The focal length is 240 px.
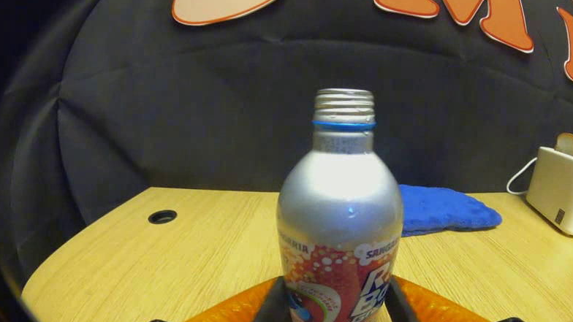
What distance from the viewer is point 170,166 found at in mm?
492

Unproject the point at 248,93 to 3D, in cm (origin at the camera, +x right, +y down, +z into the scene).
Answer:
(-7.0, -13.6, 40.0)

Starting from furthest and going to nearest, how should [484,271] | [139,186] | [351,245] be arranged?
[139,186]
[484,271]
[351,245]

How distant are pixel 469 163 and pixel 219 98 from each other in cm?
51.0

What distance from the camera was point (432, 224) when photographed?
26.4cm

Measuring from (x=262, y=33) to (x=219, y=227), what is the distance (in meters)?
0.366

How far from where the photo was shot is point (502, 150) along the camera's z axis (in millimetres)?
340

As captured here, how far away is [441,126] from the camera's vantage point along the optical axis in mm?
352

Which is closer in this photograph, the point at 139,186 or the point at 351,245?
the point at 351,245

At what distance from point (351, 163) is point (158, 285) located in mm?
250

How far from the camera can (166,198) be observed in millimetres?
449

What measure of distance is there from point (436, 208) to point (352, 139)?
294mm

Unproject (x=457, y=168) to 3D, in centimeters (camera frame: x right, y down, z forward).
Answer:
(33.6, 0.9, 37.6)

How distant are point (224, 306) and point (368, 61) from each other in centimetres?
39.8

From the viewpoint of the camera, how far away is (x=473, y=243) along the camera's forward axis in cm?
22.6

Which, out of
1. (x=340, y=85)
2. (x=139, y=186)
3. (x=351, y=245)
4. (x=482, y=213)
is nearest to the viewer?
(x=351, y=245)

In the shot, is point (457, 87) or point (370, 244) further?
point (457, 87)

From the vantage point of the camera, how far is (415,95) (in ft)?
1.122

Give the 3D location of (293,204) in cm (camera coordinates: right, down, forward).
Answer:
(0.2, 1.9, 8.9)

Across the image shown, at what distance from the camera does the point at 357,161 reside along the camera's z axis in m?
0.086

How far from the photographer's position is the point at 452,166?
0.376m

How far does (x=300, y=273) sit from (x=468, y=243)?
0.285 meters

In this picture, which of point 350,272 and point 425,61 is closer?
point 350,272
